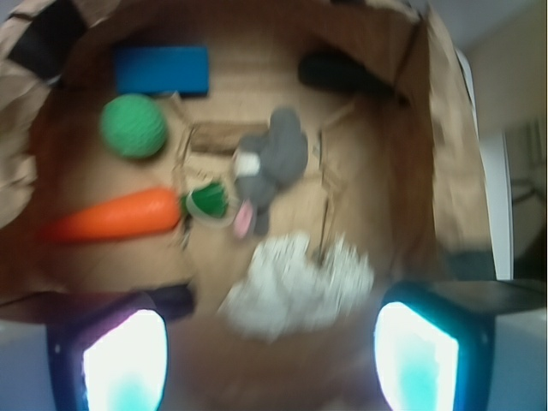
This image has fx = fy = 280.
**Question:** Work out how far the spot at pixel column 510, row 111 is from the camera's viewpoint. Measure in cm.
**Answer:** 18.9

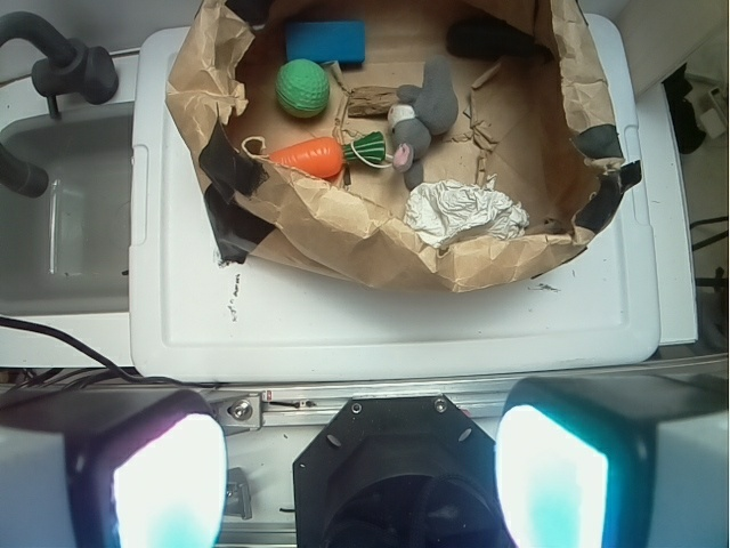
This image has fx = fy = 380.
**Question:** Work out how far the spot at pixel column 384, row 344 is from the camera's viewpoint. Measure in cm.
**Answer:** 28.2

